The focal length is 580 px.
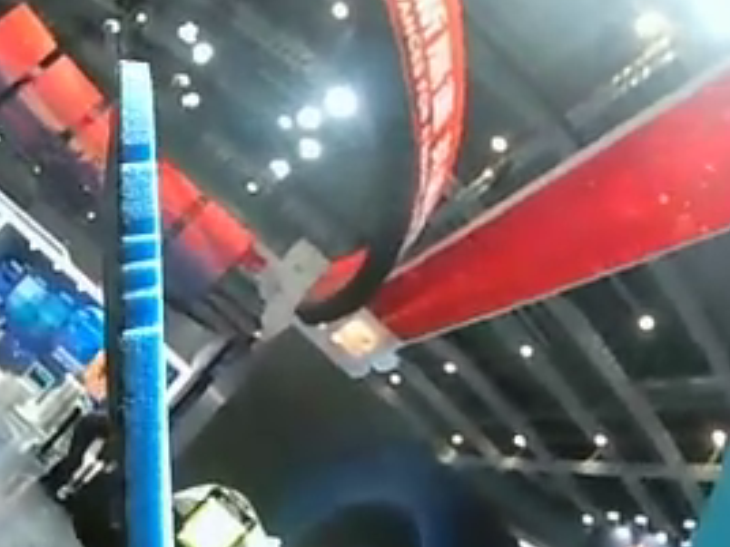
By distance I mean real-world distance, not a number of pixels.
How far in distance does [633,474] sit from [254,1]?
730.3cm

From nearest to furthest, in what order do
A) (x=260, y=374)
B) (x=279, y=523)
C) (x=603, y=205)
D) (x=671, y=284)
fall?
(x=279, y=523), (x=260, y=374), (x=603, y=205), (x=671, y=284)

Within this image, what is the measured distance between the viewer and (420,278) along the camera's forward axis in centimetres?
635.1

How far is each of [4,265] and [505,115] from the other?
5.959 meters

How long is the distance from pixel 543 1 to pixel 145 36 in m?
4.775

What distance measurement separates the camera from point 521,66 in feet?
15.975

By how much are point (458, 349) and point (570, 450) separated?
7.404ft

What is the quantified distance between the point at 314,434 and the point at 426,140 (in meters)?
3.330

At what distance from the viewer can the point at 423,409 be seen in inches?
316.32

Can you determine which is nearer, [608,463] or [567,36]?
[567,36]

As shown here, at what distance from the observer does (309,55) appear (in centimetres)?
562.0

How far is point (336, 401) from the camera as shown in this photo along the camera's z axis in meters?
2.365

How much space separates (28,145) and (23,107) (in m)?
0.614

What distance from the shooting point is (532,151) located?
5.365 m

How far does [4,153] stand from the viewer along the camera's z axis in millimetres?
6362

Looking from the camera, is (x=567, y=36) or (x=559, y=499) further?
(x=559, y=499)

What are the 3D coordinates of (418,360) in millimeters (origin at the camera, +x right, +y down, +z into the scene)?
(770, 1199, 8163)

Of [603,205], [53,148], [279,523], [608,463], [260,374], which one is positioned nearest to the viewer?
[279,523]

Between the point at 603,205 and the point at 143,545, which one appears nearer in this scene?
the point at 143,545

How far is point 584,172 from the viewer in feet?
14.781

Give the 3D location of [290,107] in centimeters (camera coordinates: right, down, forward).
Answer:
(-74.4, -186.8, 627.9)

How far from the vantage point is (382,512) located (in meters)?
2.230

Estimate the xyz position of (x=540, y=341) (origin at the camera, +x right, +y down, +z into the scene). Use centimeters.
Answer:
(215.0, 71.9, 673.5)
